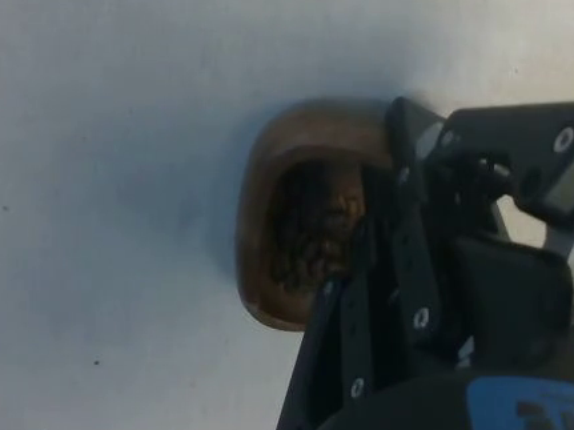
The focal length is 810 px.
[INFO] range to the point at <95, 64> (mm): 252
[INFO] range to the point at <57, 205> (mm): 291
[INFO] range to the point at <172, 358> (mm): 350
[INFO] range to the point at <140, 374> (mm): 358
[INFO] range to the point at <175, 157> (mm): 275
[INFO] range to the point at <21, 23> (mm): 244
